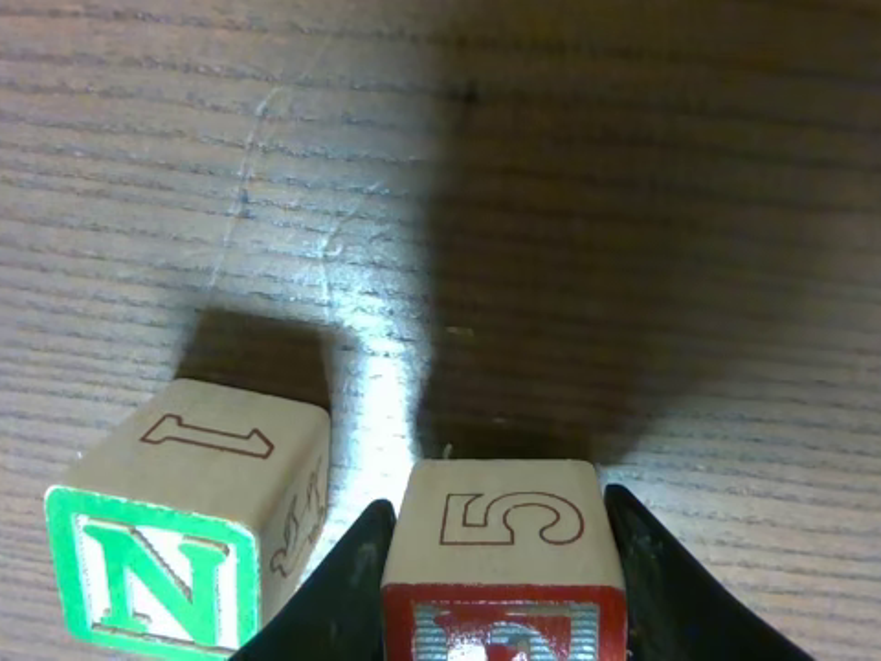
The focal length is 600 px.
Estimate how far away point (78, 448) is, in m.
0.11
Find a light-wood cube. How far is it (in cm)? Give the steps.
Pixel: (503, 581)
Edge pixels: (388, 560), (619, 560)
Size in pixels = 619 − 388 = 231 px
True size ≈ 3.0 cm
Distance = focal length × true size ÷ size in pixels = 600 × 3.0 ÷ 231 = 7.8 cm
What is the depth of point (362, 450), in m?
0.11
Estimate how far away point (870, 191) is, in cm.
8.3
